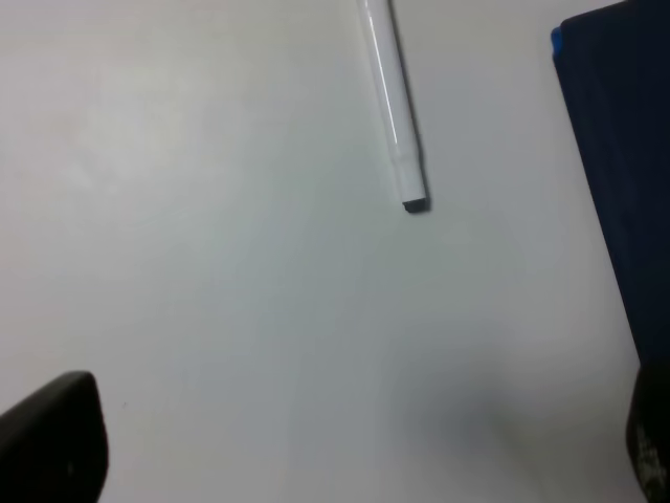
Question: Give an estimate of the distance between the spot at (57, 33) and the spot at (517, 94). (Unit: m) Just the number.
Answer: 0.264

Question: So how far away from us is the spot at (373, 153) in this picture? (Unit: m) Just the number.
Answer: 0.362

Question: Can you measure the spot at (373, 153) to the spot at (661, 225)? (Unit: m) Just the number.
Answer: 0.160

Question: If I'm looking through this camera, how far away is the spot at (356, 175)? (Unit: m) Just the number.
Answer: 0.362

